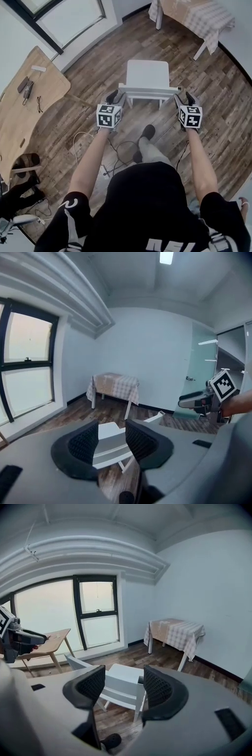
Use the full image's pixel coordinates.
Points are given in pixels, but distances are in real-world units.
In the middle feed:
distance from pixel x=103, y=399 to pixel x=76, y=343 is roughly 4.9 feet
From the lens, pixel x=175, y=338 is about 5.5 feet away.
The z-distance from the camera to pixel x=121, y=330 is 5.9 feet.
